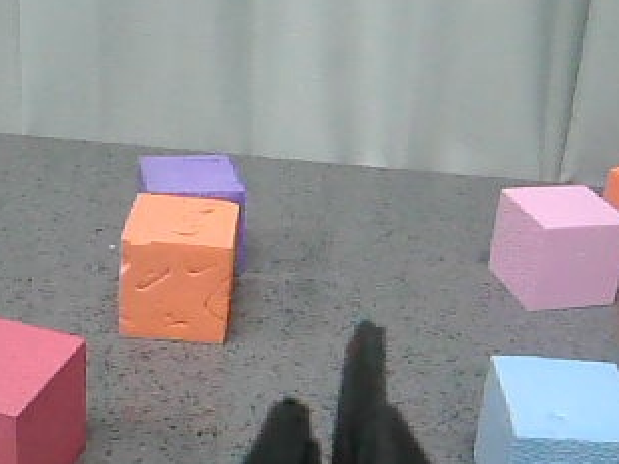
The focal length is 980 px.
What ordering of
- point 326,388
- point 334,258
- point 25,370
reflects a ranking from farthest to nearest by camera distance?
point 334,258 → point 326,388 → point 25,370

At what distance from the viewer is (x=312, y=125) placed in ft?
2.668

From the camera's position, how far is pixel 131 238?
1.732 ft

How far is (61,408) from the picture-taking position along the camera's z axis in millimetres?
427

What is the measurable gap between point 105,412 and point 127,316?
7.0cm

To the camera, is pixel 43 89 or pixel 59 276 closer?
pixel 59 276

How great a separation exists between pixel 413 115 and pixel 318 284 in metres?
0.232

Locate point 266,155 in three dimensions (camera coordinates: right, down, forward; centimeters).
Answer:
(-3.6, -6.4, 82.4)

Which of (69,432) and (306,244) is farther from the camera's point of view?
(306,244)

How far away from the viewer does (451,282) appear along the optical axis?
0.647 metres

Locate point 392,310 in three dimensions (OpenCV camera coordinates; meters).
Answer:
(0.052, 0.048, 0.606)

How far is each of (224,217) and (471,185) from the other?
0.995ft

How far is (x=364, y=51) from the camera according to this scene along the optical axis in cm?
78.6

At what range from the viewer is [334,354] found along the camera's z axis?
55.7 centimetres

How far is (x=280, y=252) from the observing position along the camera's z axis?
0.666m

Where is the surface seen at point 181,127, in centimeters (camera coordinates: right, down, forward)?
(-10.4, -8.6, 81.4)

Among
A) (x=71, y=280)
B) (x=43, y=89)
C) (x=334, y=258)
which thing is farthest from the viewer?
(x=43, y=89)

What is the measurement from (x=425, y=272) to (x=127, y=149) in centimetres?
28.5

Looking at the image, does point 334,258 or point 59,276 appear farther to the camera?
point 334,258

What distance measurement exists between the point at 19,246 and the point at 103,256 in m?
0.055

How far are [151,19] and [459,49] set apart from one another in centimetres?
24.2

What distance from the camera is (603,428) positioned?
41.4cm

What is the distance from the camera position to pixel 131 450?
0.467m
